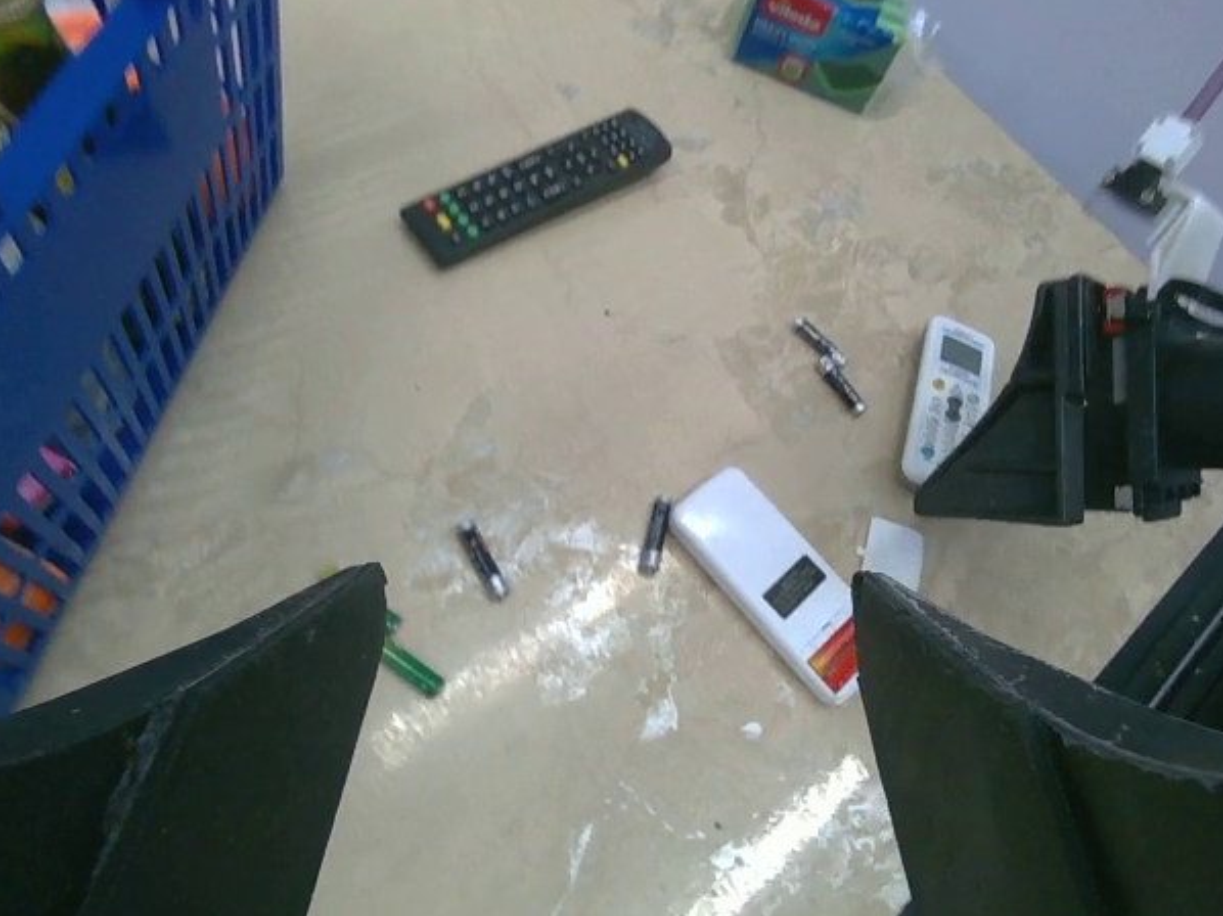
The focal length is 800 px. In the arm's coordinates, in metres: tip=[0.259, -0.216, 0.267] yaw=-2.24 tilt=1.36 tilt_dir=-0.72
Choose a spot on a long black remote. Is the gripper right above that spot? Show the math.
Long black remote: at (457, 221)
Where the gripper would land: (516, 769)
Gap right in the image ≈ -0.061 m
Gap up in the image ≈ 0.303 m
Image right, in the arm's axes = (cos(yaw), sin(yaw)) = (cos(-2.24), sin(-2.24)) = (-0.620, -0.784)
Image up, in the arm's axes = (-sin(yaw), cos(yaw)) = (0.784, -0.620)
Move = gap right · image right + gap up · image up = -0.061 · (-0.620, -0.784) + 0.303 · (0.784, -0.620) = (0.275, -0.140) m
New position = tip + move = (0.259, -0.216) + (0.275, -0.140) = (0.534, -0.356) m
Distance to move = √(0.275² + (-0.140)²) = 0.309 m
Lined up (within 0.02 m)? 0.309 ≥ 0.02, so no
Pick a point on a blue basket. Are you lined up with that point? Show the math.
Blue basket: at (136, 180)
Where the gripper would land: (516, 769)
Gap right in the image ≈ -0.165 m
Gap up in the image ≈ 0.182 m
Image right, in the arm's axes = (cos(yaw), sin(yaw)) = (cos(-2.24), sin(-2.24)) = (-0.620, -0.784)
Image up, in the arm's axes = (-sin(yaw), cos(yaw)) = (0.784, -0.620)
Move = gap right · image right + gap up · image up = -0.165 · (-0.620, -0.784) + 0.182 · (0.784, -0.620) = (0.245, 0.017) m
New position = tip + move = (0.259, -0.216) + (0.245, 0.017) = (0.504, -0.199) m
Distance to move = √(0.245² + 0.017²) = 0.246 m
Lined up (within 0.02 m)? 0.246 ≥ 0.02, so no
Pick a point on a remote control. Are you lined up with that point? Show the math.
Remote control: at (954, 385)
Where the gripper would land: (516, 769)
Gap right in the image ≈ 0.257 m
Gap up in the image ≈ 0.233 m
Image right, in the arm's axes = (cos(yaw), sin(yaw)) = (cos(-2.24), sin(-2.24)) = (-0.620, -0.784)
Image up, in the arm's axes = (-sin(yaw), cos(yaw)) = (0.784, -0.620)
Move = gap right · image right + gap up · image up = 0.257 · (-0.620, -0.784) + 0.233 · (0.784, -0.620) = (0.023, -0.346) m
New position = tip + move = (0.259, -0.216) + (0.023, -0.346) = (0.282, -0.562) m
Distance to move = √(0.023² + (-0.346)²) = 0.347 m
Lined up (within 0.02 m)? 0.347 ≥ 0.02, so no
